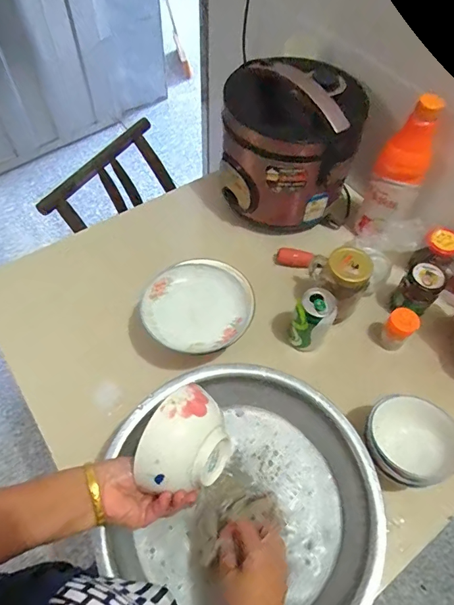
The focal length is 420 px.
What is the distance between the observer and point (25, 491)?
376 mm

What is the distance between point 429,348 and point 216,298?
15.58 inches

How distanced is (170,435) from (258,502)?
231mm

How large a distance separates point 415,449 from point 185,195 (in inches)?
26.22

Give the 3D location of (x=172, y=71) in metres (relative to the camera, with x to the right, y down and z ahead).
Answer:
(-0.320, -1.348, 2.441)

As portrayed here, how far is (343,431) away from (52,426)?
629 mm

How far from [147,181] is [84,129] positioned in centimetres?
41.7

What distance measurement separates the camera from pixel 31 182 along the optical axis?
180.9 centimetres

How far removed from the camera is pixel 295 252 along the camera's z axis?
837mm

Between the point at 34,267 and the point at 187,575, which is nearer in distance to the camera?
the point at 187,575

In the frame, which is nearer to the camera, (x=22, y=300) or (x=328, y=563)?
(x=328, y=563)

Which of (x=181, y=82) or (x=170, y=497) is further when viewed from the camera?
(x=181, y=82)

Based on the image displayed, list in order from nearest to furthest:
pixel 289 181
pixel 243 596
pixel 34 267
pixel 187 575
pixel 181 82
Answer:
pixel 243 596
pixel 187 575
pixel 289 181
pixel 34 267
pixel 181 82

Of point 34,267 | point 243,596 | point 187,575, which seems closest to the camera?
point 243,596

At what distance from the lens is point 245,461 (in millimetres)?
614

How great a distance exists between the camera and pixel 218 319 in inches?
26.67

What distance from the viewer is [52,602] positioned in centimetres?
33.9

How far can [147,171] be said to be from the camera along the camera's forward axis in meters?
1.928

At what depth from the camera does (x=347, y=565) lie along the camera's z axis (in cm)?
51.4

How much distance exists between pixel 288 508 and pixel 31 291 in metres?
0.648

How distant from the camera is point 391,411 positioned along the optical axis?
62.9 centimetres

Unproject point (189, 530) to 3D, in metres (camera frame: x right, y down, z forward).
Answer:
(-0.050, 0.304, 0.558)

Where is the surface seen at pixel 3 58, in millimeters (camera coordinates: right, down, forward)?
(-937, -1026, 1757)
